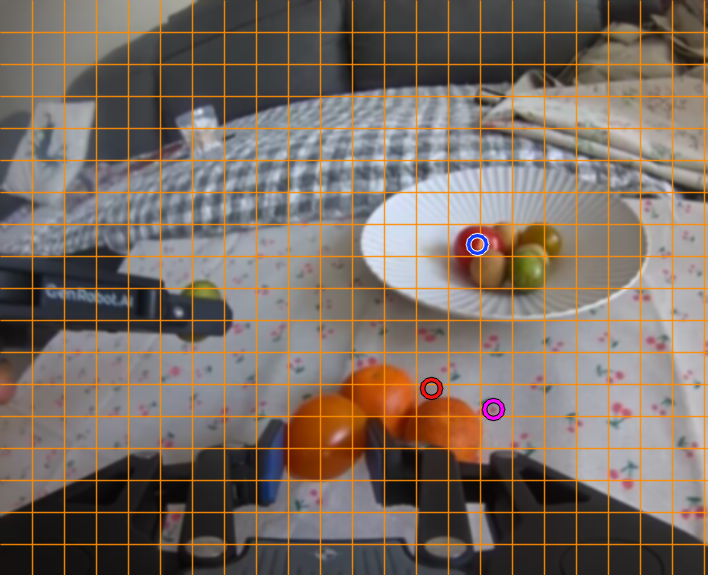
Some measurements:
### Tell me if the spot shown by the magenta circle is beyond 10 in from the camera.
no

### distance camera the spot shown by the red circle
The depth is 9.0 in.

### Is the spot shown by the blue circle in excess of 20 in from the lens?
no

